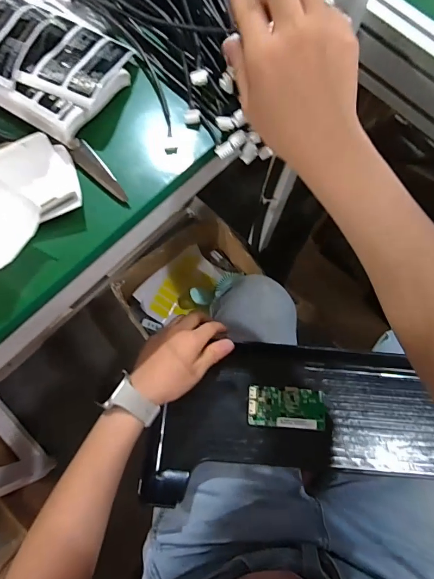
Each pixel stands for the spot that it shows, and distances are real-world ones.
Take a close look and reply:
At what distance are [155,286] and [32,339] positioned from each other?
1.113ft

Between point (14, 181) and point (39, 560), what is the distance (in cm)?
32.6

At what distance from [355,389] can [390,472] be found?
0.101 meters

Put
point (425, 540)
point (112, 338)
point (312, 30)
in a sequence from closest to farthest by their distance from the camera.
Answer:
point (312, 30) < point (425, 540) < point (112, 338)

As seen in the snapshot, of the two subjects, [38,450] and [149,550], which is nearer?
[149,550]

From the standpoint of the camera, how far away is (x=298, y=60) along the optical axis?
0.252m

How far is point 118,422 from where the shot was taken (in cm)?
40.2

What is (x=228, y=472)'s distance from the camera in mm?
483

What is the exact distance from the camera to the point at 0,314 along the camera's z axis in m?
0.316

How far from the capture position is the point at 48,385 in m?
1.090

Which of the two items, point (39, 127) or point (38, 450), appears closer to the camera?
point (39, 127)

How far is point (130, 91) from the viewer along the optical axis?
0.386 metres

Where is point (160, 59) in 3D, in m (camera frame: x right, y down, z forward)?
(-0.056, -0.230, 0.387)

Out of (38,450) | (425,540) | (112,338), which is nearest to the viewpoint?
(425,540)

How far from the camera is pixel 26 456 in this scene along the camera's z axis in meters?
0.949

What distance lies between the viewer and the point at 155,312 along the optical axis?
3.507 feet

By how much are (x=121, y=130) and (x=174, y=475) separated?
376 mm

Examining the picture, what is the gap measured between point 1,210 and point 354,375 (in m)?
0.438

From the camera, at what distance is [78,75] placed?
13.45 inches

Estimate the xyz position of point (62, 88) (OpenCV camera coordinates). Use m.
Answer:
(-0.135, -0.175, 0.338)

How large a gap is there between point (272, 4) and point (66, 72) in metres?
0.188

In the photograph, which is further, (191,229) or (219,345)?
(191,229)

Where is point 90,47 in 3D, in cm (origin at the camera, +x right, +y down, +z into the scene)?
(-11.8, -22.6, 36.2)
